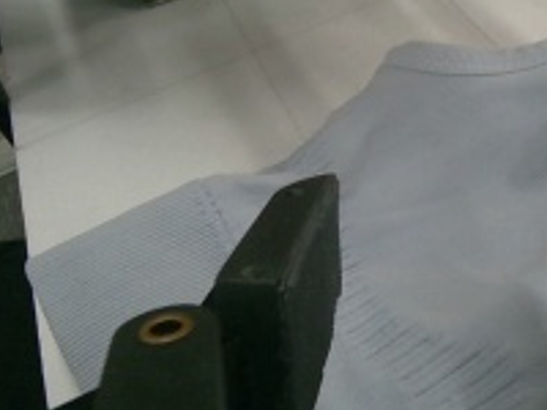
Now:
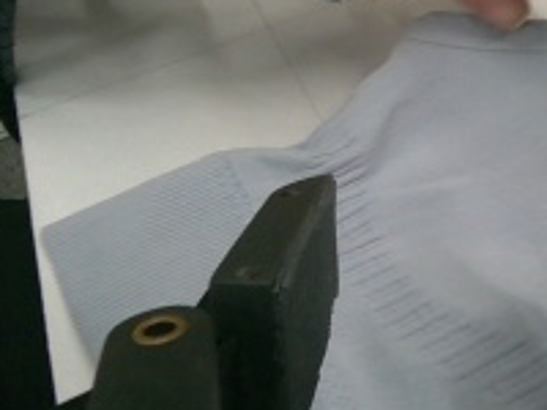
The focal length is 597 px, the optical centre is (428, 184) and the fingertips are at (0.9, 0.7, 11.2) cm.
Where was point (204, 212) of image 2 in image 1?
[186, 240]
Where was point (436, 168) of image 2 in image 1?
[408, 186]
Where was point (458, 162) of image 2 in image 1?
[429, 180]
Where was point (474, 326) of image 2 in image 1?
[434, 339]
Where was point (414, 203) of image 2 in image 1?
[387, 222]
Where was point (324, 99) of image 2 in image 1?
[304, 122]
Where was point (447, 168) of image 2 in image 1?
[418, 186]
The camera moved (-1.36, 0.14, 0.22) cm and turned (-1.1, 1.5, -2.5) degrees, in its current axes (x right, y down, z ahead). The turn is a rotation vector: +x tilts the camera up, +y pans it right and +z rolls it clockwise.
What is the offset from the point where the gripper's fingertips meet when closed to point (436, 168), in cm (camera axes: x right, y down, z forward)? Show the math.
In image 1: (408, 186)
Lens distortion: small
Corrected for the turn = (408, 186) rotated by (1.1, -1.5, 2.5) degrees = (393, 173)
Parallax in x = 393 - 436 = -43 px
Pixels from centre = 393 - 428 = -35 px
Depth = (focal length * move right - pixels from centre * move ahead) / parallax = (597 * (-1.36) - (-35) * 0.22) / (-43) = (-811.92 - (-7.7)) / (-43) = -804.22 / (-43) = 18.7 cm
Right of the camera = (x - centre x) * depth / focal length = (436 - 428) * 18.7 / 597 = 0.3 cm
Down from the camera = (y - centre y) * depth / focal length = (168 - 184) * 18.7 / 597 = -0.5 cm
Offset = (right, down, depth) - fingertips = (0.3, -0.5, 18.7) - (0.9, 0.7, 11.2) = (-0.6, -1.2, 7.5) cm
Between the fingers? no
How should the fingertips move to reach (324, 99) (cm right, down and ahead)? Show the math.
In image 1: (304, 122)
Lens distortion: small
Corrected for the turn = (304, 122) rotated by (1.1, -1.5, 2.5) degrees = (290, 104)
Parallax in x = 290 - 324 = -34 px
Pixels from centre = 290 - 428 = -138 px
Depth = (focal length * move right - pixels from centre * move ahead) / parallax = (597 * (-1.36) - (-138) * 0.22) / (-34) = (-811.92 - (-30.36)) / (-34) = -781.56 / (-34) = 23.0 cm
Right of the camera = (x - centre x) * depth / focal length = (324 - 428) * 23.0 / 597 = -4.0 cm
Down from the camera = (y - centre y) * depth / focal length = (99 - 184) * 23.0 / 597 = -3.3 cm
Offset = (right, down, depth) - fingertips = (-4.0, -3.3, 23.0) - (0.9, 0.7, 11.2) = (-4.9, -4.0, 11.8) cm
Between the fingers? no
